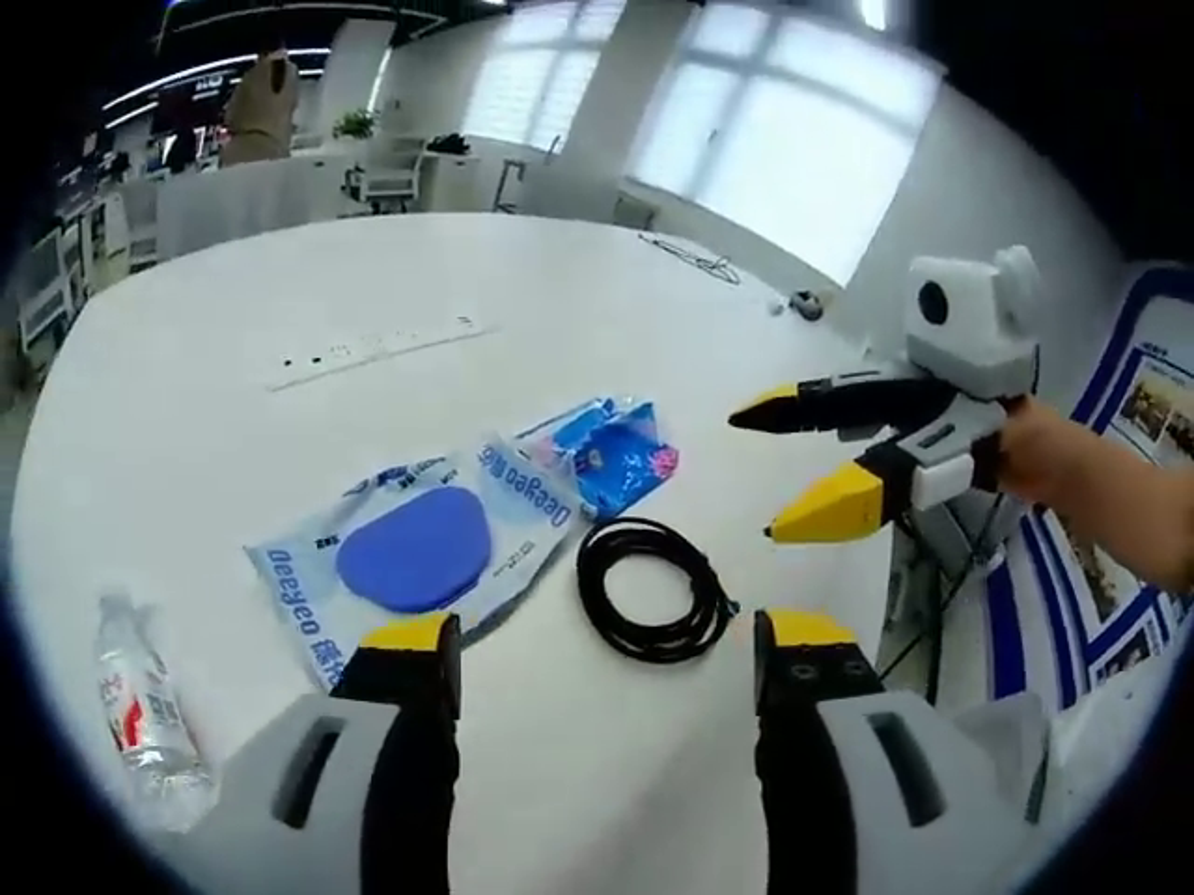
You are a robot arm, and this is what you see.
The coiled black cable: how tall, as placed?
17 millimetres
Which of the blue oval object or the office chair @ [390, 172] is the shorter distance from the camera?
the blue oval object
